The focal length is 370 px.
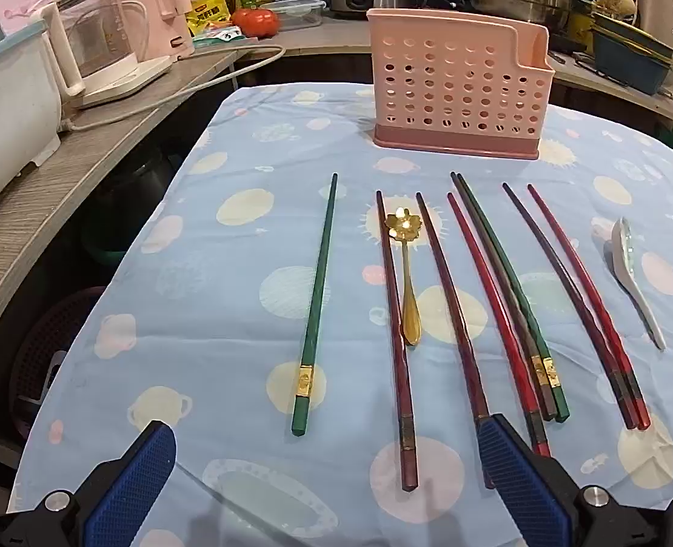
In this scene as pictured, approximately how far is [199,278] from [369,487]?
19.2cm

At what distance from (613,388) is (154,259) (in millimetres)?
362

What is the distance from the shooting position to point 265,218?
0.313m

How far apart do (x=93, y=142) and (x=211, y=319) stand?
0.302m

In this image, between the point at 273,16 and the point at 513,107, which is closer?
the point at 513,107

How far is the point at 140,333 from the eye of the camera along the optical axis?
240 mm

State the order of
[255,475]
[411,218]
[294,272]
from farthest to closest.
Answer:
[411,218], [294,272], [255,475]

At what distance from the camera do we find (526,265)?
0.839ft

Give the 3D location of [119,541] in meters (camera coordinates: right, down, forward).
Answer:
(-0.051, 0.061, 0.059)

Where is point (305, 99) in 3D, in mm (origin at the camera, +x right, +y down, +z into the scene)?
(-42, -249, 490)

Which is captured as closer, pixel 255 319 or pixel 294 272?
pixel 255 319

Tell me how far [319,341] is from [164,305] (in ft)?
0.405

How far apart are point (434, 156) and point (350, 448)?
299mm

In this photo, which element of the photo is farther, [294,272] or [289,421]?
[294,272]

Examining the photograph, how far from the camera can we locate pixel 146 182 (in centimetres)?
55.8

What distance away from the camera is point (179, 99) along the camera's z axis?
16.80 inches

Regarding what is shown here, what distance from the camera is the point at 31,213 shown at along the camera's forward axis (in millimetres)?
269

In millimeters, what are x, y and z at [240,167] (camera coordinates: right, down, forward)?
(-101, -115, 380)

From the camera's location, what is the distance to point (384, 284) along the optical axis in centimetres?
25.3

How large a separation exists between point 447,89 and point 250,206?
220 millimetres

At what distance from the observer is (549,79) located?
0.293 meters

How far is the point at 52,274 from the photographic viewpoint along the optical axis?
548 millimetres

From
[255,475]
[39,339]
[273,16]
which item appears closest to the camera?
[255,475]
